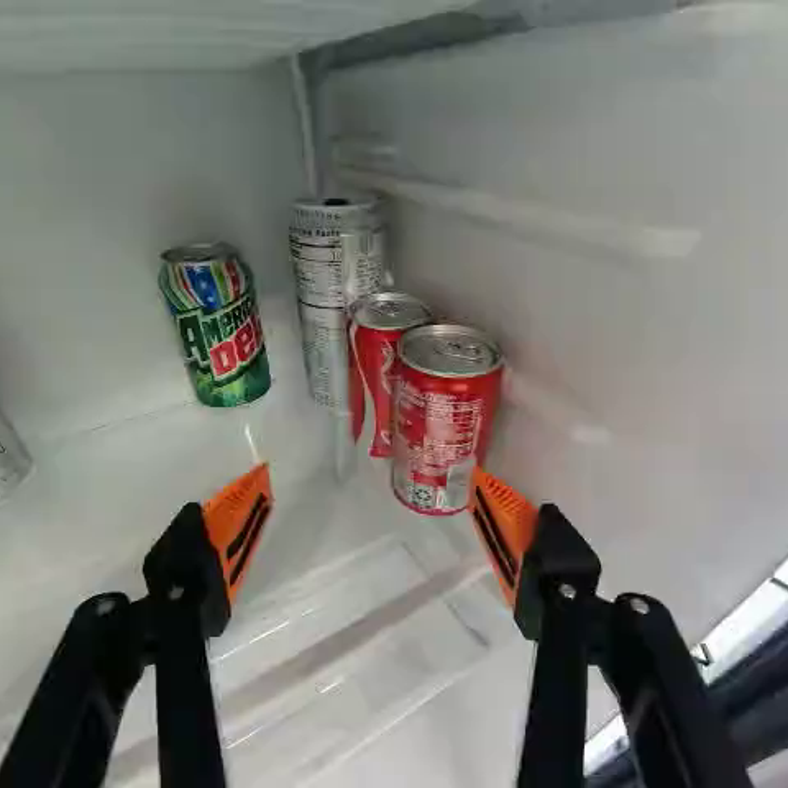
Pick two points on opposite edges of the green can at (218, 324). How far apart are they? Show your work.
Real size ≈ 6.1 cm
Endpoints: (178, 332), (260, 316)
Size in the image = √((260 - 178)² + (332 - 316)²) = 84 px
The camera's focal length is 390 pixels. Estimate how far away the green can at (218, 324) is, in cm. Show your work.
Depth = focal length × real size / size in the image = 390 × 6.1 / 84 = 28.3 cm
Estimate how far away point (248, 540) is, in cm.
15.9
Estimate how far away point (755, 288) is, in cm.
11.9
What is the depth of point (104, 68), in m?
0.21
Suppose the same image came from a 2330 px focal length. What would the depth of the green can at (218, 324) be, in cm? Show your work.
Depth = focal length × real size / size in the image = 2330 × 6.1 / 84 = 169.2 cm
